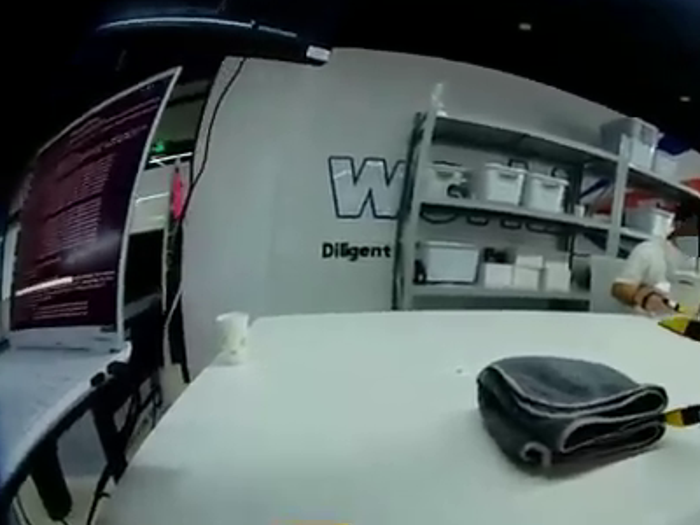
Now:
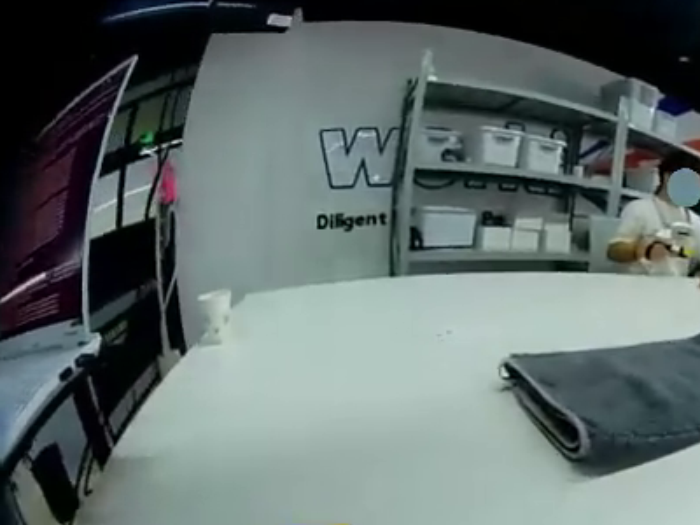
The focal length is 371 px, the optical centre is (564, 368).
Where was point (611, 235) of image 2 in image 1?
[614, 275]
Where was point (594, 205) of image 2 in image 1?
[594, 245]
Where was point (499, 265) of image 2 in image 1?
[500, 302]
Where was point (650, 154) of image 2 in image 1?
[648, 194]
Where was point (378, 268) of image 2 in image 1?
[381, 301]
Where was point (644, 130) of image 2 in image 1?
[644, 169]
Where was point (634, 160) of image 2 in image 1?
[633, 199]
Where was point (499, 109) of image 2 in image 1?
[504, 146]
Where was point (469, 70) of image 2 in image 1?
[476, 106]
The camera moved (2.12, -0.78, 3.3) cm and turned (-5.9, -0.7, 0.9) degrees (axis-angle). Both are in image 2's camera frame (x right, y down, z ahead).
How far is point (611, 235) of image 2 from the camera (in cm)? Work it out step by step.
In image 1: (614, 275)
Lens distortion: too large to triangulate
Depth by eye: about 182.8 cm
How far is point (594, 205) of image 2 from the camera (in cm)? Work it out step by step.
In image 1: (594, 245)
Lens distortion: too large to triangulate
Depth by eye: about 321.8 cm
